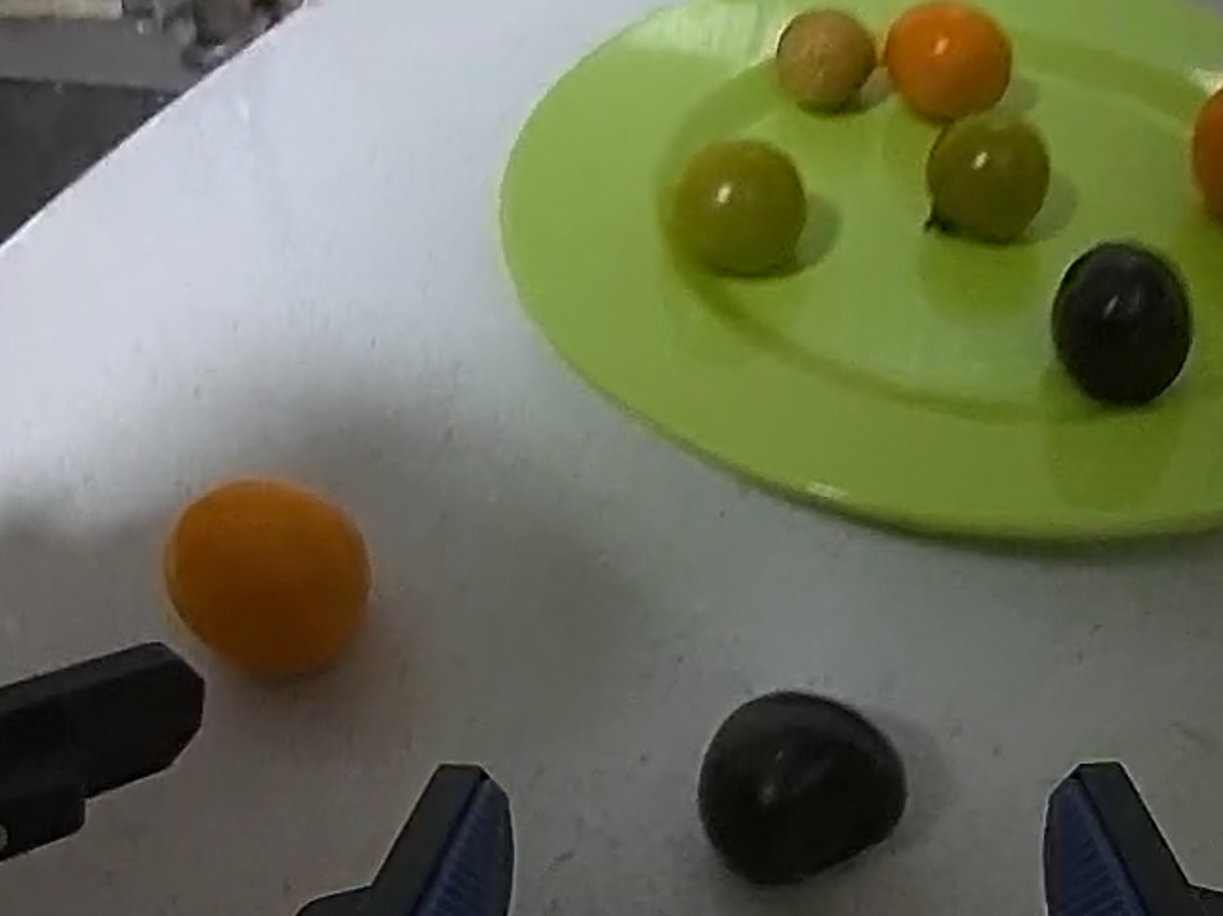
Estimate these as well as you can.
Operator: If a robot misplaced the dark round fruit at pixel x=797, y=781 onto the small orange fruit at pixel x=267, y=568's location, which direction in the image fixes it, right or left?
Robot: right
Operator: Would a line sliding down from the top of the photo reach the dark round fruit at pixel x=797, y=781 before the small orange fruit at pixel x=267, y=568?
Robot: no
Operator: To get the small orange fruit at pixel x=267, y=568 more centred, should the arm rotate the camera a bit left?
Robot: yes
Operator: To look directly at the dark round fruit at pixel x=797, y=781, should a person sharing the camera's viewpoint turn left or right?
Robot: right
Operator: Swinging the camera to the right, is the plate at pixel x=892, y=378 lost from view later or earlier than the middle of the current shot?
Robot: later
